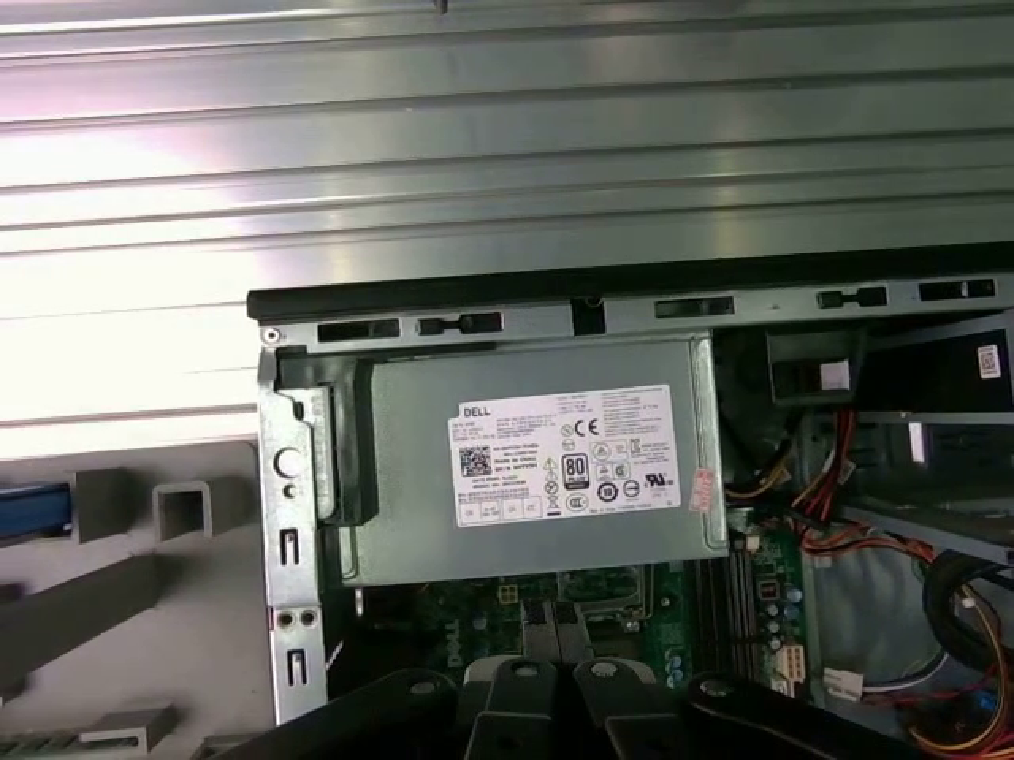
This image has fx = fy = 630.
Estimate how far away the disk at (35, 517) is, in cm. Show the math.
True size ≈ 2.6 cm
Opposite edges: (32, 484), (38, 536)
Apparent size = √((38 − 32)² + (536 − 484)²) = 52 px
Depth = focal length × true size / apparent size = 630 × 2.6 / 52 = 31.5 cm
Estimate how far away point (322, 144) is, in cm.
38.0
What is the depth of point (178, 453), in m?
0.365
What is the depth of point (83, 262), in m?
0.374
